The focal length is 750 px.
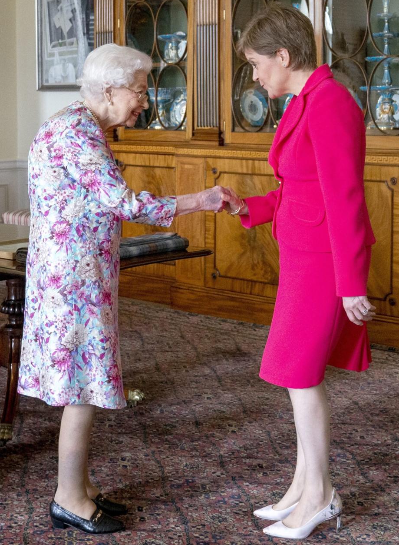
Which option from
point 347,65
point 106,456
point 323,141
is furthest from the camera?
point 347,65

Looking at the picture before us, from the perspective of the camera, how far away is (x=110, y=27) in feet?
17.8

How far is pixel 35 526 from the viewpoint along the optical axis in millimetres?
2279

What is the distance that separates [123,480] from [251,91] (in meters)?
2.92

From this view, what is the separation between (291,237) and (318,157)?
0.84 feet

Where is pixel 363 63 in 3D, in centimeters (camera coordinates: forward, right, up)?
(424, 93, 119)

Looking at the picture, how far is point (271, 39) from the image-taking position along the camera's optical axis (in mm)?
2011

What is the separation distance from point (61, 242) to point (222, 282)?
2.95m

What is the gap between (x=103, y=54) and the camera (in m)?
2.11

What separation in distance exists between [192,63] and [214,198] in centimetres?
294

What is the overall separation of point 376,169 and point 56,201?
8.29ft

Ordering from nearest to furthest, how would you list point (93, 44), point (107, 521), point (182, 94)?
point (107, 521)
point (182, 94)
point (93, 44)

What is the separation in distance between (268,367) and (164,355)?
80.8 inches

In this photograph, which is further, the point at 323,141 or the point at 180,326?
the point at 180,326

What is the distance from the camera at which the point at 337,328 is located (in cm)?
208

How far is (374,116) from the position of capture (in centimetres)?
424

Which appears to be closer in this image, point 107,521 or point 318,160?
point 318,160

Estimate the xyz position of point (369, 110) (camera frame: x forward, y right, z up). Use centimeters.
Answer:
(426, 97, 93)

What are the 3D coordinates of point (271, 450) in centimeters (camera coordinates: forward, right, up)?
(287, 28, -68)

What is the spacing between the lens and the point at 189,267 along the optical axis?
5.10m

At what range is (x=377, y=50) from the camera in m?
4.17

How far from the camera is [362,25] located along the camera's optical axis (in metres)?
4.21

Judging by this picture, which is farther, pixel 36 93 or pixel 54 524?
pixel 36 93
